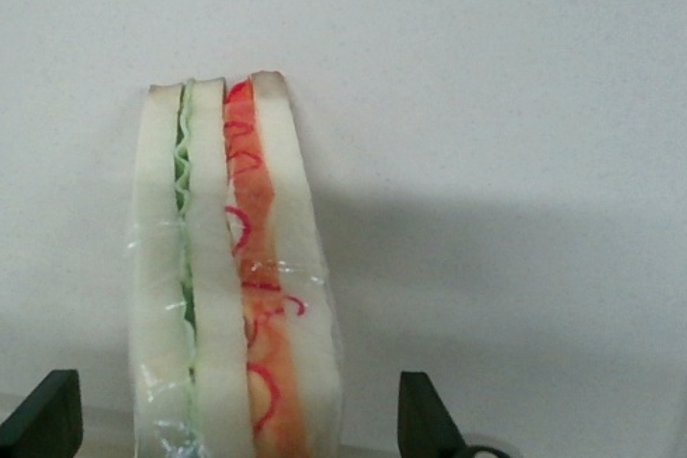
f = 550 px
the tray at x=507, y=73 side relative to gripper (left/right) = Right.
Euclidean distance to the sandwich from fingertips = 49 mm.
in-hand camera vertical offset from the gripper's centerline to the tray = Up: 92 mm.
